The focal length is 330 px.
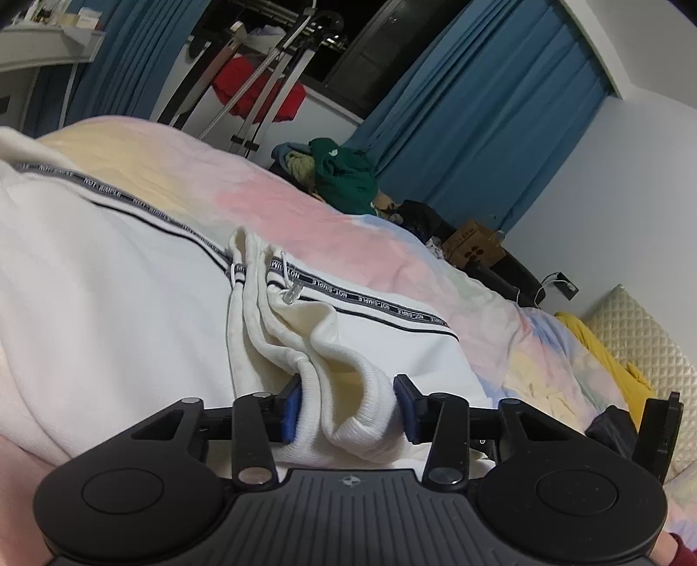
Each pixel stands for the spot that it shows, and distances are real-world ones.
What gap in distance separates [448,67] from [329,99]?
2.314 ft

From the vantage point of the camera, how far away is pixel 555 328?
1.12m

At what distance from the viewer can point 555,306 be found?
5.575 feet

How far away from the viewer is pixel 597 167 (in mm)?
1619

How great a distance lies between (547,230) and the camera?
6.118ft

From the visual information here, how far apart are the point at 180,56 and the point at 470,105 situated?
170.3 cm

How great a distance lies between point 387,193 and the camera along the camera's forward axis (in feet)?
5.98

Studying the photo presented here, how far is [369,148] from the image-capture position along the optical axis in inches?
64.52

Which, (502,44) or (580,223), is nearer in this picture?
(502,44)

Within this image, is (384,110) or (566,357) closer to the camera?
(566,357)

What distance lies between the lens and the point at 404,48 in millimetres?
1548

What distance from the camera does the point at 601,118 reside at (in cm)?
160.2

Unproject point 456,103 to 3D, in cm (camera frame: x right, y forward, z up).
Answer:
(58.4, 154.3, 108.8)

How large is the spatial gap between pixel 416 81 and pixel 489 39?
1.955 feet

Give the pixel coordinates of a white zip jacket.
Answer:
(109, 296)

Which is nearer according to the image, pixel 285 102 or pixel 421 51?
pixel 285 102

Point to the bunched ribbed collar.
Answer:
(349, 392)

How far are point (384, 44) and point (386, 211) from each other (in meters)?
1.11

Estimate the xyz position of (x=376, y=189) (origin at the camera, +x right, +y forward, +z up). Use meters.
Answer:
(0.109, 1.526, 0.513)
